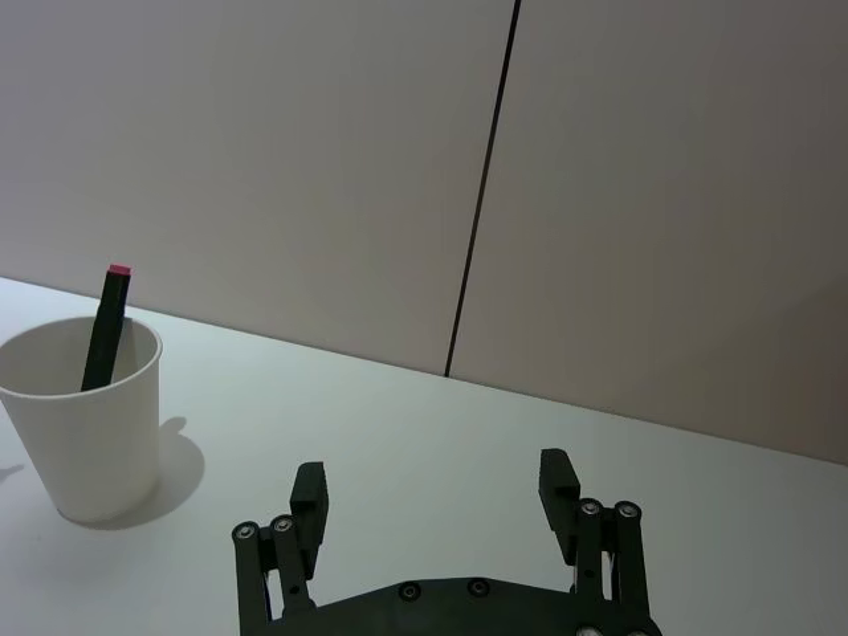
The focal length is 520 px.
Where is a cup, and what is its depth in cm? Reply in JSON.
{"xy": [86, 437], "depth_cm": 29.9}
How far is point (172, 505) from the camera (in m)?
0.363
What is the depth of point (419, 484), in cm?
41.2
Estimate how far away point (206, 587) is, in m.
0.318
